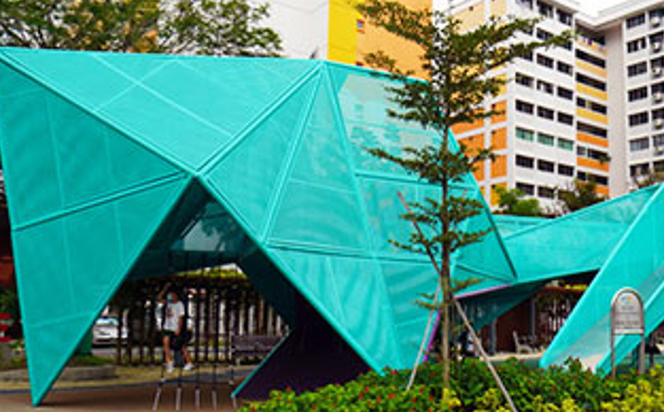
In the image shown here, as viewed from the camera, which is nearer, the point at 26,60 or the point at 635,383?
the point at 635,383

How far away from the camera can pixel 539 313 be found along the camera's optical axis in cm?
3233

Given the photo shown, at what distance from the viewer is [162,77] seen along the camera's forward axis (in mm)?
14823

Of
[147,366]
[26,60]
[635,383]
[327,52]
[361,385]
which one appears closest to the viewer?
[361,385]

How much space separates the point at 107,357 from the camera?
3003cm

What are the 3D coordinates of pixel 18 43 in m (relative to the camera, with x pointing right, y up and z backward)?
(-8.73, 4.60, -22.87)

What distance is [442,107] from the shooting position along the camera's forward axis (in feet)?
35.1

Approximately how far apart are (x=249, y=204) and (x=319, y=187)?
1.48m

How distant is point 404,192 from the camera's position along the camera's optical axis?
14.5 m

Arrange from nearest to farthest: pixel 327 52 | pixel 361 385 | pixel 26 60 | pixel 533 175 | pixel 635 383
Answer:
pixel 361 385 < pixel 635 383 < pixel 26 60 < pixel 327 52 < pixel 533 175

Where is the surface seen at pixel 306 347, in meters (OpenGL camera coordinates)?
(-0.54, -3.47, -17.87)

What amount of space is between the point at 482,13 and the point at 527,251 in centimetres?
5776

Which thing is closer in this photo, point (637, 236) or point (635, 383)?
point (635, 383)

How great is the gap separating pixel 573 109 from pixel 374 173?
2461 inches

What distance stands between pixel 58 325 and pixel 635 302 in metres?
11.2

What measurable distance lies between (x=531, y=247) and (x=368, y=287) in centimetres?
576

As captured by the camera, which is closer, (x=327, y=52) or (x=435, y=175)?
(x=435, y=175)

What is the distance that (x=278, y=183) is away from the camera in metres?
13.3

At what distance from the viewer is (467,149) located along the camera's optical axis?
35.1ft

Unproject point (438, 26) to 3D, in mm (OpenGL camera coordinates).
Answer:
(1611, 2653, -10660)

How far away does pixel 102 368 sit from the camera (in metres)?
22.5

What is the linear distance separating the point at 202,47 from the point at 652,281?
684 inches

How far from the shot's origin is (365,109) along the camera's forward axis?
1488 centimetres
